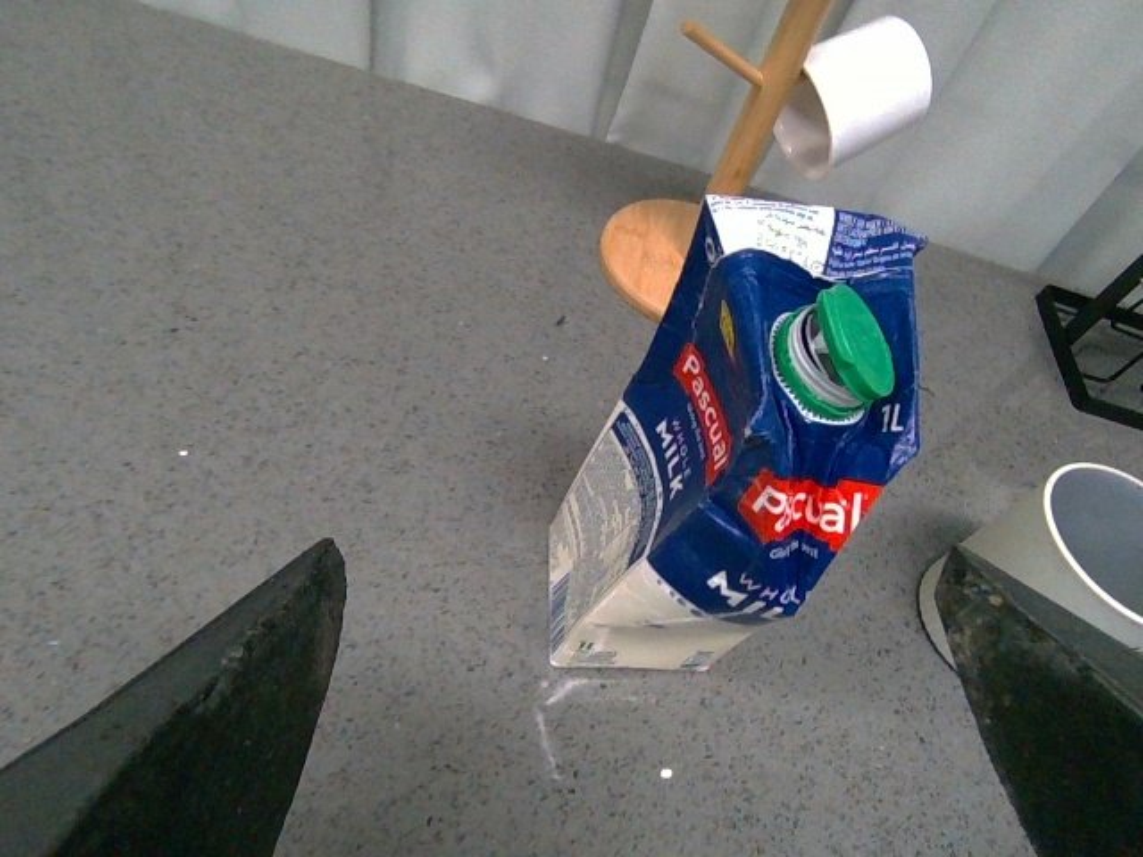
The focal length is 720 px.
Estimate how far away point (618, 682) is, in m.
0.312
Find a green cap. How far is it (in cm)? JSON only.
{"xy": [854, 340], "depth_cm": 17.0}
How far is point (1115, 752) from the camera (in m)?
0.071
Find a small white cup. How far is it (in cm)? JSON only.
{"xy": [863, 88], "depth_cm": 38.3}
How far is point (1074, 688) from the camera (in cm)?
7.6
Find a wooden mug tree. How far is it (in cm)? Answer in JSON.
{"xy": [645, 240], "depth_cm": 49.1}
